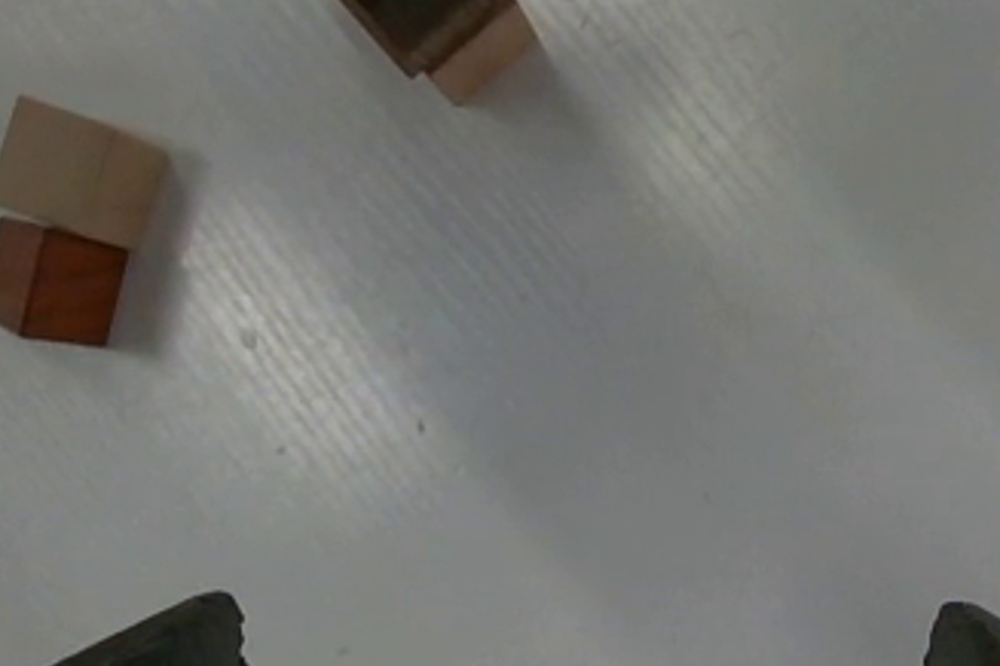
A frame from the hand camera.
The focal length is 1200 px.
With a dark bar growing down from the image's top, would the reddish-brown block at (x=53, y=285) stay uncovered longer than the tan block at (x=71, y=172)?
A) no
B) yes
B)

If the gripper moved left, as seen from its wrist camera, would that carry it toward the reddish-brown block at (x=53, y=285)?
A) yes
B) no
A)

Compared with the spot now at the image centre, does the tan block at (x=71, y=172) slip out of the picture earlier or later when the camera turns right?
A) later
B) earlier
B)

